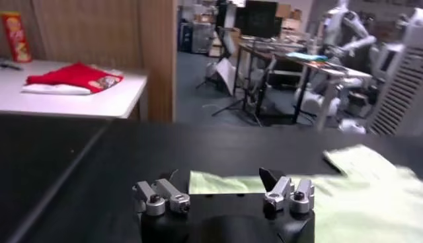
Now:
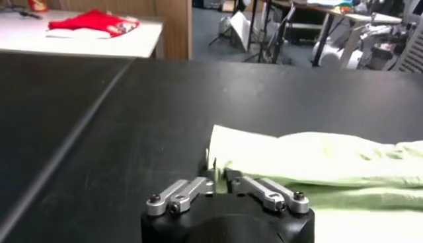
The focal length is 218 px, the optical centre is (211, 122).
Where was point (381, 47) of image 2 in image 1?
[355, 94]
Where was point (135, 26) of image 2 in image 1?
[119, 80]
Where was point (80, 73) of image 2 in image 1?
[48, 139]
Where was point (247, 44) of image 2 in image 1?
[233, 89]
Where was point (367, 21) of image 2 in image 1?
[341, 75]
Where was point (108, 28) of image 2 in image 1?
[90, 83]
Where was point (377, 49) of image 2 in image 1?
[353, 96]
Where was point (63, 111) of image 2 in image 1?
[16, 194]
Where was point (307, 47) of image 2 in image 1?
[289, 91]
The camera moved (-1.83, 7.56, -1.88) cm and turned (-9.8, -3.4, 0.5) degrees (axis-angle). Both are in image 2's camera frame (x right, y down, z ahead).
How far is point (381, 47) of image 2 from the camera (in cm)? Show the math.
Same point in image 1: (355, 94)
Lens distortion: small
Corrected for the turn = (355, 94) rotated by (9.8, 3.4, -0.5) degrees = (380, 51)
Shift in y = 51 − 47 = 4 px, too small to triangulate
Estimated depth ≈ 277.0 cm
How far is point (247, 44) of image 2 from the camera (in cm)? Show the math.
Same point in image 1: (233, 89)
Lens distortion: small
Corrected for the turn = (233, 89) rotated by (9.8, 3.4, -0.5) degrees = (247, 49)
Shift in y = 49 − 44 = 5 px, too small to triangulate
Estimated depth ≈ 322.5 cm
